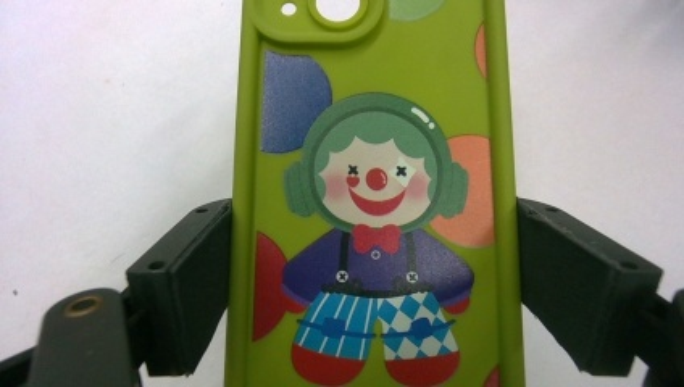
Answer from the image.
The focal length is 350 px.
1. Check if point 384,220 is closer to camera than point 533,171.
yes
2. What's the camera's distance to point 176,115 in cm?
Close to 19.1 cm.
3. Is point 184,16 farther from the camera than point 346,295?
yes
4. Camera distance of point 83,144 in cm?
Close to 18.0 cm.
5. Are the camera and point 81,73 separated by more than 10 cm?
yes
